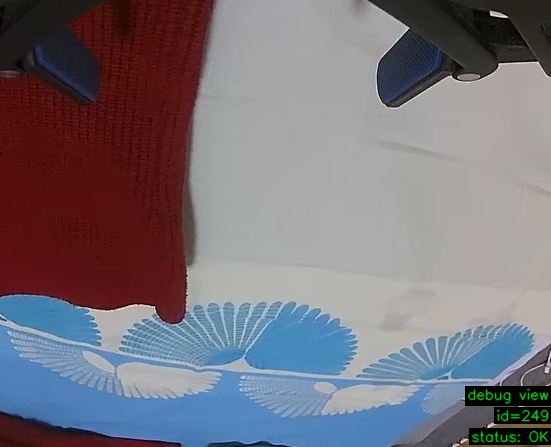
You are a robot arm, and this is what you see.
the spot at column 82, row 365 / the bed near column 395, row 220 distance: 0.407 m
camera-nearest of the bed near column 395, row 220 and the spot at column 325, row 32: the spot at column 325, row 32
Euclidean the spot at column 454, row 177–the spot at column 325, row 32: 0.141 m
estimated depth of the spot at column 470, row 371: 0.528 m
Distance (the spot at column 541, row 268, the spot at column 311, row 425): 0.437 m
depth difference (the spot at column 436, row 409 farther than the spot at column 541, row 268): 0.260 m
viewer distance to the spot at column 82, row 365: 0.472 m
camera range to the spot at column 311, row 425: 0.634 m
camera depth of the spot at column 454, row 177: 0.279 m
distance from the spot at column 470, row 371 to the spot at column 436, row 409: 0.142 m
